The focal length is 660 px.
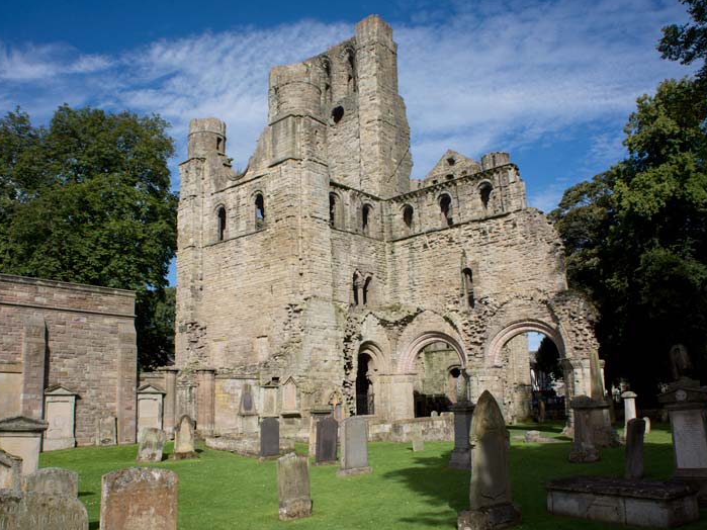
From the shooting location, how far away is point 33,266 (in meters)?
24.5

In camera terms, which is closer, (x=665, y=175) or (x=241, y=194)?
(x=665, y=175)

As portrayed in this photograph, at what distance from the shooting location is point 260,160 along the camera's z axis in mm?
26551

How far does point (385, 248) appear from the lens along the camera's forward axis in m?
28.2

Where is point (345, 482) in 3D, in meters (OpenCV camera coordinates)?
(-0.14, 3.85, 11.62)

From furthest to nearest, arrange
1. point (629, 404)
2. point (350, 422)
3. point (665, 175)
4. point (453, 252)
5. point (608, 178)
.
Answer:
point (608, 178) → point (453, 252) → point (665, 175) → point (629, 404) → point (350, 422)

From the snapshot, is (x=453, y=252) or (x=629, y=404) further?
(x=453, y=252)

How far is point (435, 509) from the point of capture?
9096 mm

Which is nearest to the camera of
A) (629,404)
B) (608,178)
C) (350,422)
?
(350,422)

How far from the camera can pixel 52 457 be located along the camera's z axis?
53.6ft

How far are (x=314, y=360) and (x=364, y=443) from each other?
10847 millimetres

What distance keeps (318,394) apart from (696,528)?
16.4m

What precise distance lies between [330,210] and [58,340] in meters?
11.2

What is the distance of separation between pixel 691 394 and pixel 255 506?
254 inches

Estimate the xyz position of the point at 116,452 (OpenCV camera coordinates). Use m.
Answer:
(-6.23, 4.94, 17.24)

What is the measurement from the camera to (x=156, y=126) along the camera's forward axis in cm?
3068

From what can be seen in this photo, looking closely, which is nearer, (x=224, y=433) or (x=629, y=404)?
(x=629, y=404)

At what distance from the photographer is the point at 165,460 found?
1533 centimetres

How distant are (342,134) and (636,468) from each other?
24260mm

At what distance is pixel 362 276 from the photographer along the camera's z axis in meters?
26.8

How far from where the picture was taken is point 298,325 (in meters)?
23.5

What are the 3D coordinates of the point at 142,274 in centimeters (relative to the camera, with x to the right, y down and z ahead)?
(-870, 39, 2700)

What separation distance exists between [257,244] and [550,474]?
16051 millimetres
